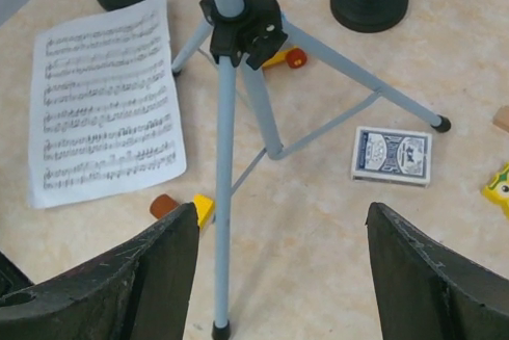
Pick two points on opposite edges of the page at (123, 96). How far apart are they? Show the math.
Real size ≈ 20.3 cm
Endpoints: (30, 108), (176, 90)
Apparent size = √((176 − 30)² + (108 − 90)²) = 147 px
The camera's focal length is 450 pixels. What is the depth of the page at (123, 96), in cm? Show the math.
Depth = focal length × real size / apparent size = 450 × 20.3 / 147 = 62.1 cm
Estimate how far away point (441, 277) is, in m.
0.085
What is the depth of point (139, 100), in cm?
60.8
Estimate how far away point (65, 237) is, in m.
0.541
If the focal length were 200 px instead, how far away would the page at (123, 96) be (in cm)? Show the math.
Depth = focal length × real size / apparent size = 200 × 20.3 / 147 = 27.6 cm
